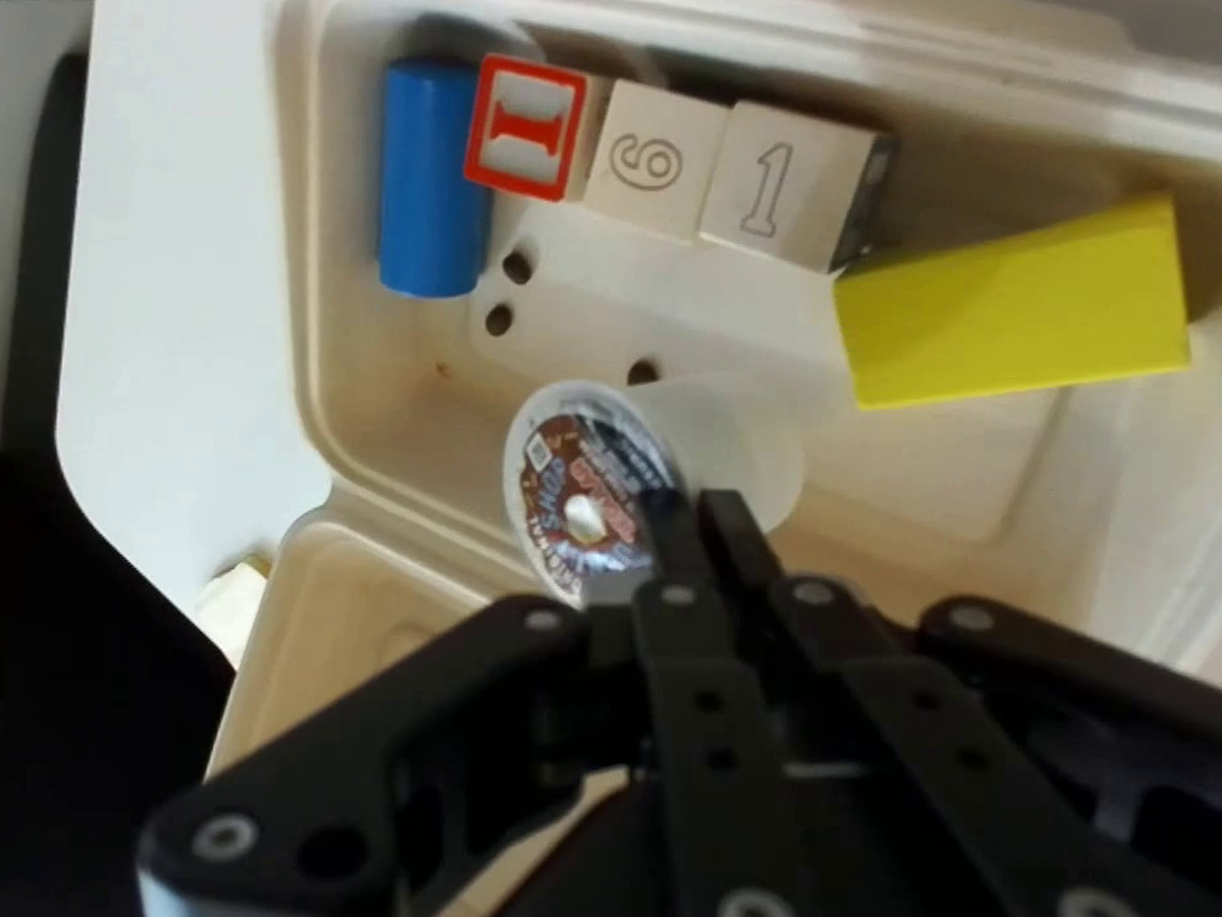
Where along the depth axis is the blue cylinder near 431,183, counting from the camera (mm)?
The camera is 262 millimeters from the blue cylinder near 431,183.
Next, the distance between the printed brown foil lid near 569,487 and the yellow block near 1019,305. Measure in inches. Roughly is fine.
My estimate is 4 inches.
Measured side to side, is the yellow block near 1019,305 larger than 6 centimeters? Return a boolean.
false
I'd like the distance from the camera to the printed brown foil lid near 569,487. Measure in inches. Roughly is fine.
7 inches, roughly.
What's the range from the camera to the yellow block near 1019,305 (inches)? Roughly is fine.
Roughly 7 inches from the viewpoint.
